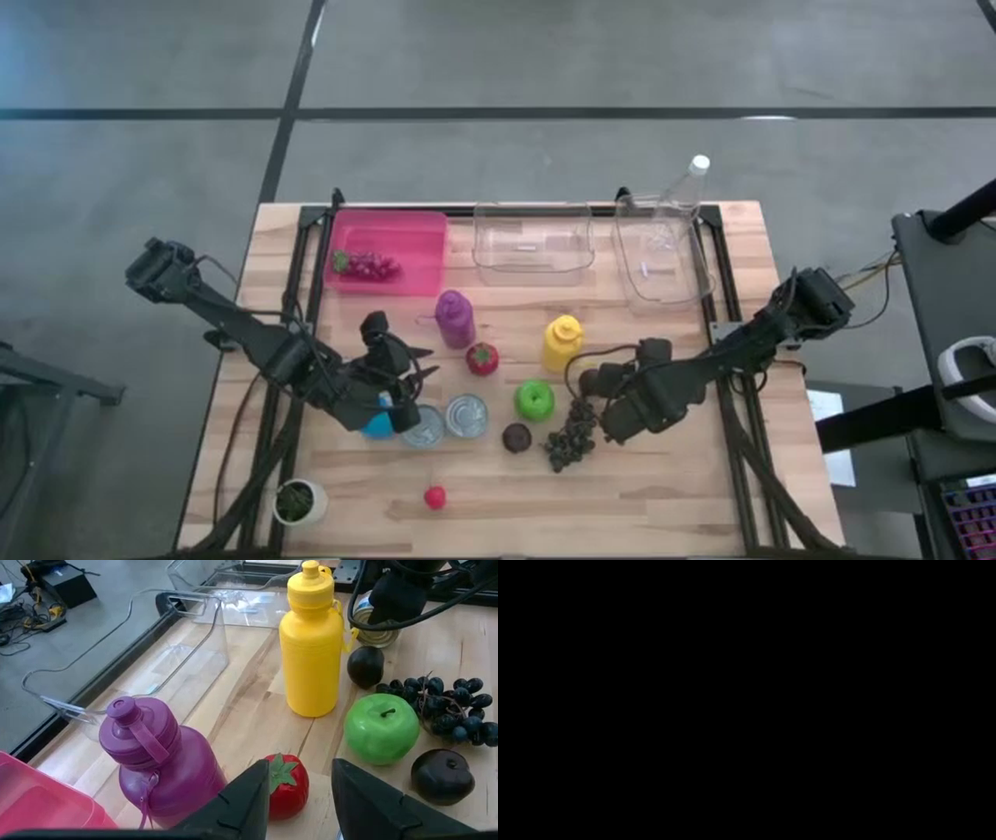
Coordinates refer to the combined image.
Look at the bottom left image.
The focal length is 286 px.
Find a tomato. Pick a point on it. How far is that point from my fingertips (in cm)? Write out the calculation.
Where the fingertips would meet: at (302, 769), depth ≈ 11.0 cm
Tomato: at (285, 786), depth ≈ 27.4 cm
Forward = object depth - fingertip depth = 27.4 - 11.0 = 16.4 cm
Right of the fingertips ≈ -0.2 cm
Down from the fingertips ≈ 4.6 cm
Total distance = sqrt(forward^2 + right^2 + down^2) = sqrt(16.4^2 + (-0.2)^2 + 4.6^2) = 17.0 cm
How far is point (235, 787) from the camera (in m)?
0.079
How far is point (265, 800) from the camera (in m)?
0.088
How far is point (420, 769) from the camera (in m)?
0.295
